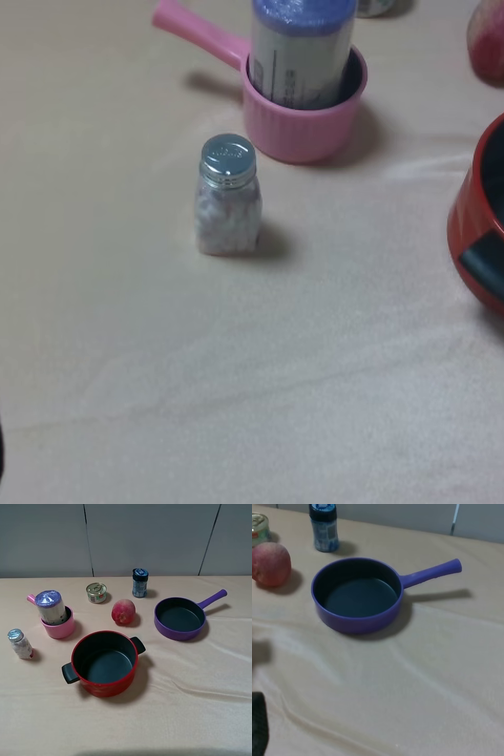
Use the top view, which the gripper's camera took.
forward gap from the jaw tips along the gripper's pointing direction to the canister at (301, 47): 28.3 centimetres
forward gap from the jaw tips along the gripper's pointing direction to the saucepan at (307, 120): 30.2 centimetres
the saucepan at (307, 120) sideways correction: right by 5.8 centimetres
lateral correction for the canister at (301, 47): right
